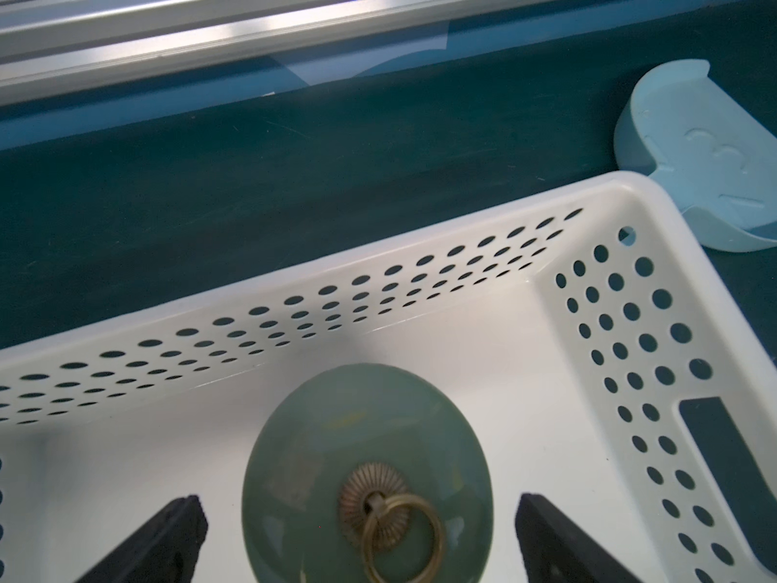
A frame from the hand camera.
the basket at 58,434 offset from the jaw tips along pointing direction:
3 in
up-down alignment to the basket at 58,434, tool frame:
down 2 in
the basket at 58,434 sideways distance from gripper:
left 7 in
